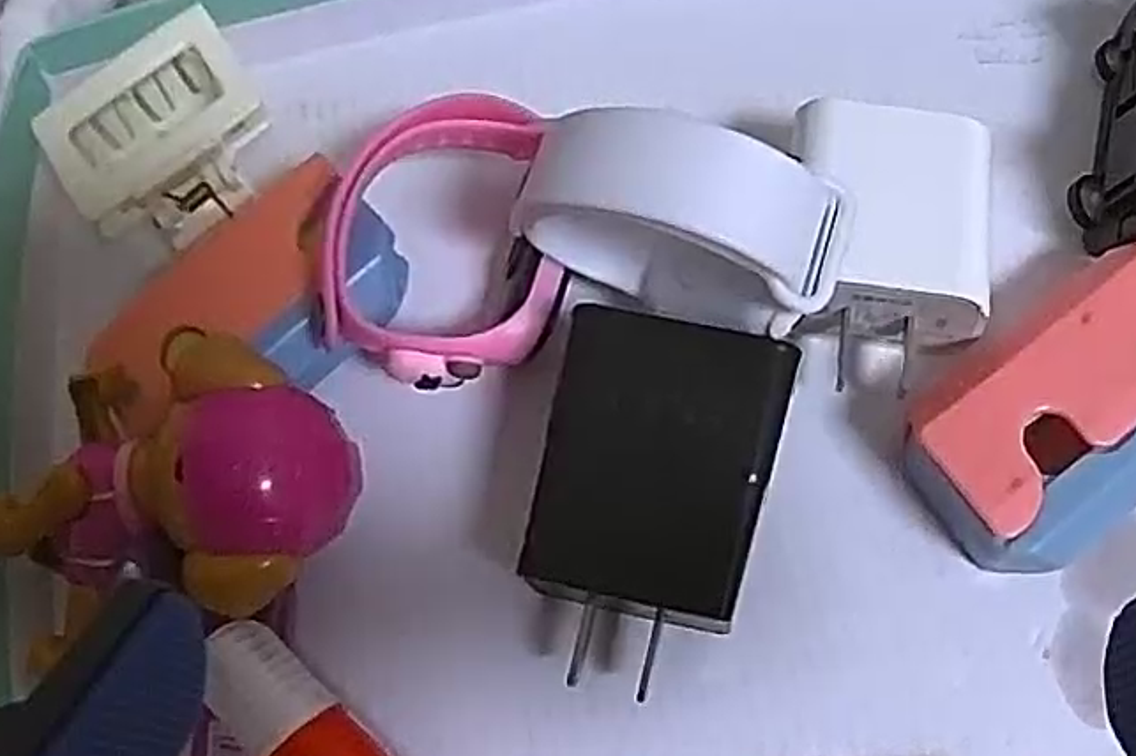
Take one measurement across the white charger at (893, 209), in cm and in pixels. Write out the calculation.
Actual size: about 4.6 cm
Opposite edges: (892, 107), (895, 337)
Size in pixels = sqrt((895 - 892)^2 + (337 - 107)^2) = 230 px
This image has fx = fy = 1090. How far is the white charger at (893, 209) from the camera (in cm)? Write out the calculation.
Depth = focal length * actual size / size in pixels = 1090 * 4.6 / 230 = 21.8 cm
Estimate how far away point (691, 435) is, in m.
0.182
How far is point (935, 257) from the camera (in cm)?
19.9
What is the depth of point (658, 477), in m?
0.180
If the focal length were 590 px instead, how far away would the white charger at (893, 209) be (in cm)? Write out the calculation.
Depth = focal length * actual size / size in pixels = 590 * 4.6 / 230 = 11.8 cm
